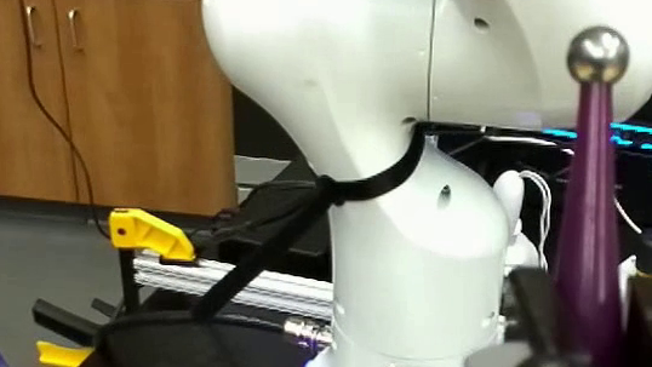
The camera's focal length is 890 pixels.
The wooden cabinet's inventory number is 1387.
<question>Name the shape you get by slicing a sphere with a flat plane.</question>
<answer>A circle</answer>
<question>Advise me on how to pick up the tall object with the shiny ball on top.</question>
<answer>Grip its sides gently, keeping it upright</answer>
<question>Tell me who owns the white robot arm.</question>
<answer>I can't tell from the photo who owns the white robot arm.</answer>
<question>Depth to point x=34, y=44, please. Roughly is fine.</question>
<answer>Approx. 2471 mm</answer>
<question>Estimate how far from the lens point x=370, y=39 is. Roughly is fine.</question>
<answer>Approx. 460 mm</answer>
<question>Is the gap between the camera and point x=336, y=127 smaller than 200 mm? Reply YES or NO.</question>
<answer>NO</answer>
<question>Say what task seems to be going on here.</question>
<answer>Operating or testing a robot arm</answer>
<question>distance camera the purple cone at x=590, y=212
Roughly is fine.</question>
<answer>Approx. 155 mm</answer>
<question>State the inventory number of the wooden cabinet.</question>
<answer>The wooden cabinet's inventory number is 1387.</answer>
